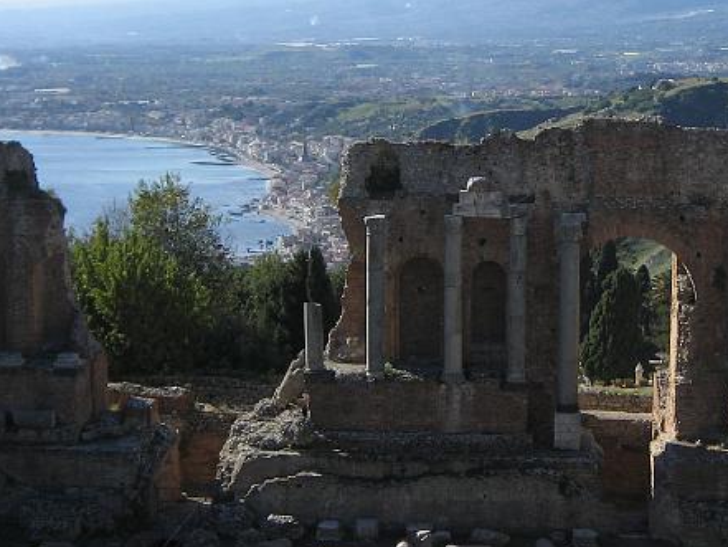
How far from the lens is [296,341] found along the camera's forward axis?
40198 millimetres

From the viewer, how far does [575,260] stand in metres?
27.3

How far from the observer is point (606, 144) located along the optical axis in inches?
1092

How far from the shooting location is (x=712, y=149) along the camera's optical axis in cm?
2767

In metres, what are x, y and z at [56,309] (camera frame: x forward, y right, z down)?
(28.74, -5.65, 0.67)

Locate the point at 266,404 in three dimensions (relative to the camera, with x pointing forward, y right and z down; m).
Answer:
(29.16, -1.83, 2.46)

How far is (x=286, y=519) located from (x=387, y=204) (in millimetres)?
6051

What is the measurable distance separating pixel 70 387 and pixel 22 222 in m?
3.09

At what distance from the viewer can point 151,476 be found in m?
27.0

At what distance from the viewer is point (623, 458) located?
30074mm

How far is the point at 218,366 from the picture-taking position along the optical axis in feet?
123

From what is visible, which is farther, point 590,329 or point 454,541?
point 590,329

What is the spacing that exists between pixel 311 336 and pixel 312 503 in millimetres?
3022

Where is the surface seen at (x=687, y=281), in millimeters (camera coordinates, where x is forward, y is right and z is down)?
(28320, 6024, 156)

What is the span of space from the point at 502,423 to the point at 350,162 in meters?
5.54

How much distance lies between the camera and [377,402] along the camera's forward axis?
2778 centimetres

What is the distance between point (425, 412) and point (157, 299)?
11.2 meters

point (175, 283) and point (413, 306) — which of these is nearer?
point (413, 306)

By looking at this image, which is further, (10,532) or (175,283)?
(175,283)

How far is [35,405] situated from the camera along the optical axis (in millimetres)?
27682

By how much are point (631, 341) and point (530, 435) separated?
15724 mm
